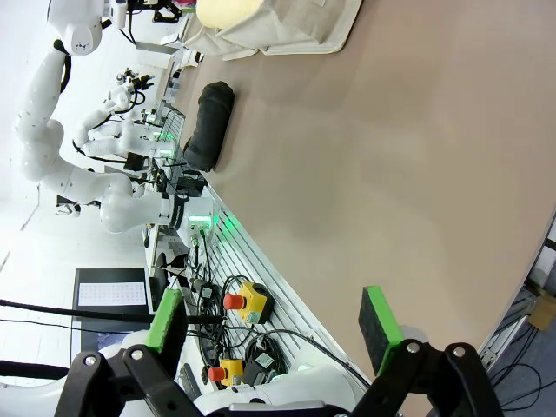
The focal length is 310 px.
Input: Please determine whether the spot at (274,320) is closer to the camera than the spot at (419,155).
Output: no
Input: What's the camera's distance to the spot at (132,221)?
Output: approximately 951 millimeters
Input: Which is the far one, the spot at (228,306) or the spot at (490,181)?
Output: the spot at (228,306)
Input: Tell me which of the spot at (288,379) and the spot at (340,341) sits nearer to the lens.
Output: the spot at (340,341)
